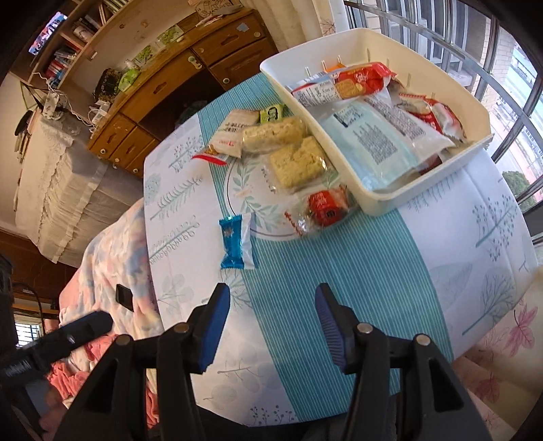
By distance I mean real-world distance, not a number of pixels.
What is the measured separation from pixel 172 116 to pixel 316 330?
155.6cm

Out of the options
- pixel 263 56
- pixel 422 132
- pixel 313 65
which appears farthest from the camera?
pixel 263 56

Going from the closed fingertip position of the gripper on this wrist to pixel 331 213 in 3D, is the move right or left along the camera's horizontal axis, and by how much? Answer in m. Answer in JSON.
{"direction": "right", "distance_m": 0.067}

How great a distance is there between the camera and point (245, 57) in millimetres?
746

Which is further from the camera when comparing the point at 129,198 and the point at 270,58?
the point at 129,198

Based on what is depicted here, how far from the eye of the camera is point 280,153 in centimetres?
27.4

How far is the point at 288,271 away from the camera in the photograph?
26.7 centimetres

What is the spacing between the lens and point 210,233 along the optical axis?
327 mm

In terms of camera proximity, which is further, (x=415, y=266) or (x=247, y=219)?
(x=247, y=219)

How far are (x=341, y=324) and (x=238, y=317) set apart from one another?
227mm

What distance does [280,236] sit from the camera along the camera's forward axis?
0.922 feet

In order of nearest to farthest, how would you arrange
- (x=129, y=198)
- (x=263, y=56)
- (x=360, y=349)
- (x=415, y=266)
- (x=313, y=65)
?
1. (x=360, y=349)
2. (x=415, y=266)
3. (x=313, y=65)
4. (x=263, y=56)
5. (x=129, y=198)

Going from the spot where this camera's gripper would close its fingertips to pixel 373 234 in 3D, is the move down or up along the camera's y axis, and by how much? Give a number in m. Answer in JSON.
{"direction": "up", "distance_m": 0.035}

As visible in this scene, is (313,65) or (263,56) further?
(263,56)

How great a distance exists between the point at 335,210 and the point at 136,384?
0.23 meters

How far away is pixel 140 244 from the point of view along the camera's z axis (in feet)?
1.78

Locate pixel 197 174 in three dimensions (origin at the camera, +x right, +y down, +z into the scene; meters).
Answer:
(-0.146, -0.114, 0.373)

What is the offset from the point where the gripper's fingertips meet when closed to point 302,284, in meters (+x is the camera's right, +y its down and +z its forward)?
(0.037, 0.029, 0.126)

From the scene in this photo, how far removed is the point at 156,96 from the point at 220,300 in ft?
3.74

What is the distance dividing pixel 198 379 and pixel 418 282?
37.0 centimetres

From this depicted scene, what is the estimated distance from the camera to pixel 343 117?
223 millimetres

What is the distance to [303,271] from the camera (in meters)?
0.26

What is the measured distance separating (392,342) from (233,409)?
0.32 meters

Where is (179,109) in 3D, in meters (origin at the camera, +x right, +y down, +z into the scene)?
(-0.664, -0.889, 1.185)

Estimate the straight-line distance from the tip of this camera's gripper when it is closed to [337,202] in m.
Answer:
0.15

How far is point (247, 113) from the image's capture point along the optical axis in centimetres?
33.9

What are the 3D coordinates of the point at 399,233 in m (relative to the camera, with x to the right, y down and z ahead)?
(0.158, 0.001, 0.223)
